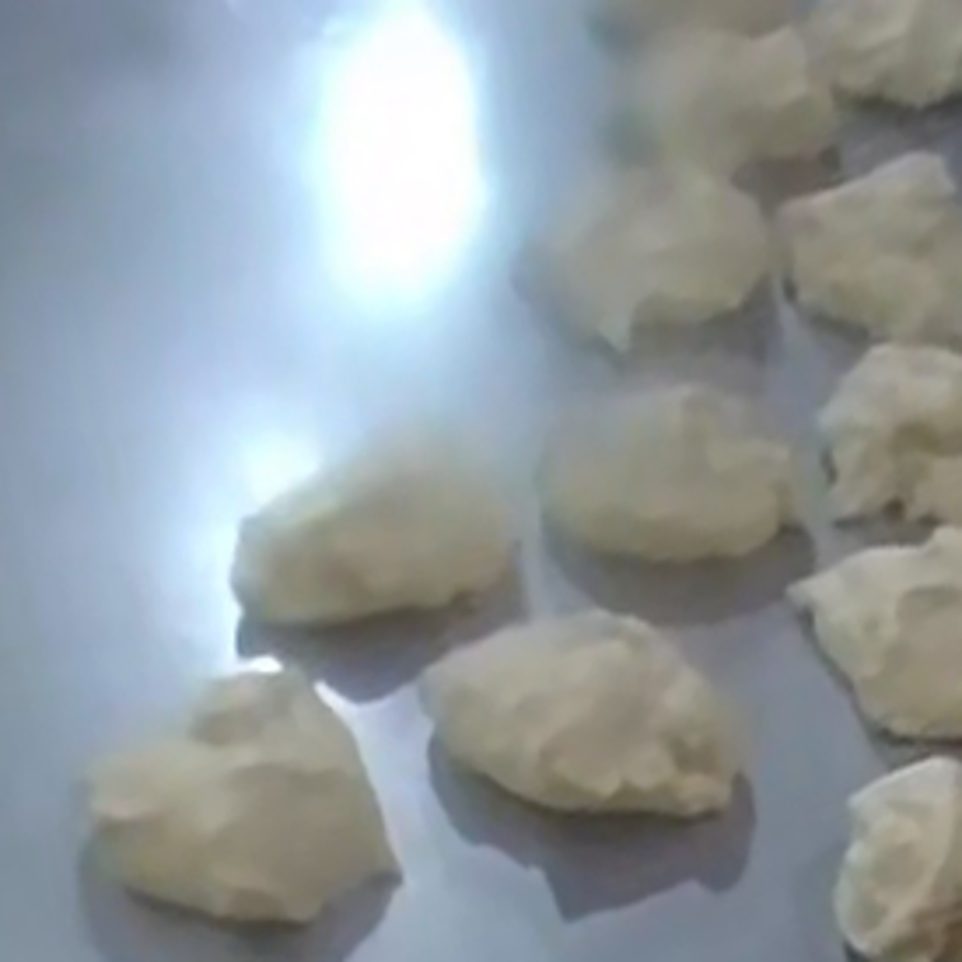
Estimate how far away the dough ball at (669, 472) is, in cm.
98.7
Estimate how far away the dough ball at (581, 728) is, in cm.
90.7
